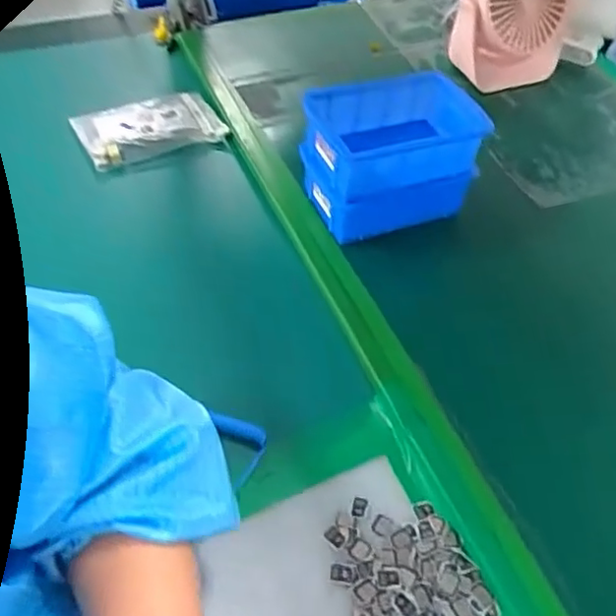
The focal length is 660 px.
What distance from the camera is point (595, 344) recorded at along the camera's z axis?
0.683 meters

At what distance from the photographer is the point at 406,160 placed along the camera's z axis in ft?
1.720

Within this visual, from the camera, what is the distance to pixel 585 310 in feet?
2.216

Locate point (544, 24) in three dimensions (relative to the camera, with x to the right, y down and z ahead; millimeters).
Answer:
(252, -303, 700)

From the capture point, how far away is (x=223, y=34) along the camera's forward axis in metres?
0.750

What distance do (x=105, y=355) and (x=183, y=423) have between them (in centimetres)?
5.6

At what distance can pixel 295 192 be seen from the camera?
0.625 m

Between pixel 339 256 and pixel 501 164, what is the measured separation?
0.731ft

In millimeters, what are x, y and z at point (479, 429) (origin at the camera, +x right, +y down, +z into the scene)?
(198, 140, 759)

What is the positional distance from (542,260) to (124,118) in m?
0.449

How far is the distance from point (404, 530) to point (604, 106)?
55.8 cm

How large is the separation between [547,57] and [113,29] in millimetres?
514

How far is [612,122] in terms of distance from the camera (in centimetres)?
73.3

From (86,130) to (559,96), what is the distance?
0.523 metres

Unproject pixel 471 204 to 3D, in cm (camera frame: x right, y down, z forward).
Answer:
(16.7, -10.6, 66.8)

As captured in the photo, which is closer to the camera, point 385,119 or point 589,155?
point 385,119

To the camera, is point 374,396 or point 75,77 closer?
point 374,396

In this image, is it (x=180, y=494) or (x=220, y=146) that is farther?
(x=220, y=146)

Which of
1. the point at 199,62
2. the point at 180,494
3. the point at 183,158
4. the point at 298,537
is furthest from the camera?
the point at 199,62

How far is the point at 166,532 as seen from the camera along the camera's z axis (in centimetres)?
32.9

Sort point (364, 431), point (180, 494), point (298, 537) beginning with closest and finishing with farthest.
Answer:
point (180, 494) < point (298, 537) < point (364, 431)

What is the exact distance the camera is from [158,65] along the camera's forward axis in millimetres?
767

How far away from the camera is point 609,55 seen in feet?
2.643
